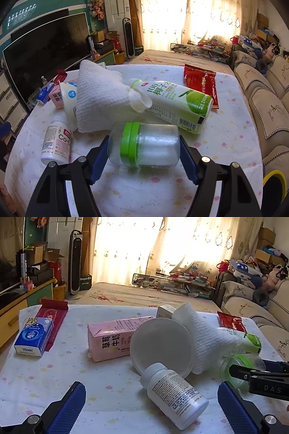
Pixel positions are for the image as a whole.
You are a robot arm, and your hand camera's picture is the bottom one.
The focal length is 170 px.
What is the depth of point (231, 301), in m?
1.872
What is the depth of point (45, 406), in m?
0.171
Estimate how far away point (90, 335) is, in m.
0.237
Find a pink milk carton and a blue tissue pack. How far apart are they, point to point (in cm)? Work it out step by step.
Pink milk carton: at (110, 339), depth ≈ 24.4 cm
Blue tissue pack: at (35, 336), depth ≈ 23.1 cm
Difference in the image plane ≈ 13.1 cm
Depth difference = 24.4 - 23.1 = 1.3 cm
Total distance = √(difference in the image plane² + depth difference²) = √(13.1² + 1.3²) = 13.2 cm
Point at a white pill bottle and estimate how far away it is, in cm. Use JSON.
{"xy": [173, 395], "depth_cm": 17.5}
